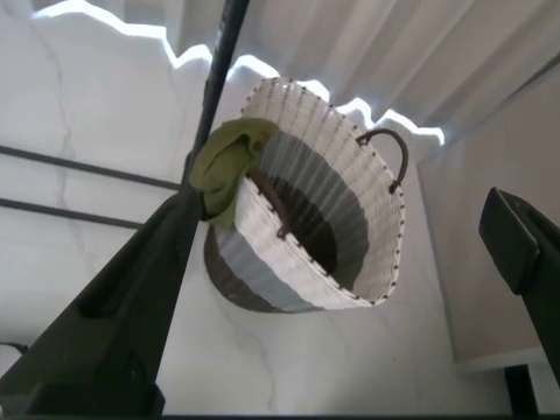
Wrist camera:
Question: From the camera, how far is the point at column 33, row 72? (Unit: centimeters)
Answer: 113.5 centimeters

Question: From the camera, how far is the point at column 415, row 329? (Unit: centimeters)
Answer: 115.6 centimeters

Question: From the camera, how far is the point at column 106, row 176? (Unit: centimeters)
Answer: 106.5 centimeters

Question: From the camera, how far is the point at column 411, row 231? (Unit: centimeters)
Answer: 133.3 centimeters

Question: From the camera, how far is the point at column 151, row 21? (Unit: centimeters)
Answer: 128.7 centimeters

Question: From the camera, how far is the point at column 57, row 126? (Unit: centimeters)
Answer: 109.0 centimeters

